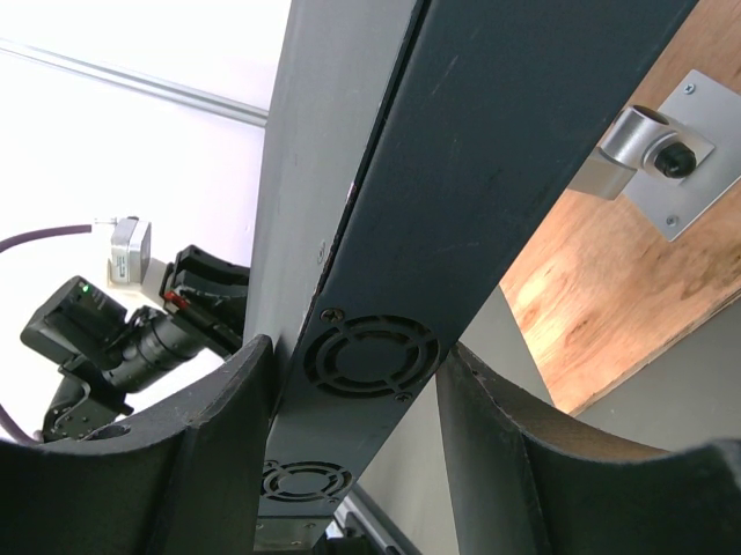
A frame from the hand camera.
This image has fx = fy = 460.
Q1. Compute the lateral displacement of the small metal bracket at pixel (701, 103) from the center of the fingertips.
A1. Right: 25.5 cm.

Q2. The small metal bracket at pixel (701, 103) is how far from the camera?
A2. Roughly 34.0 cm.

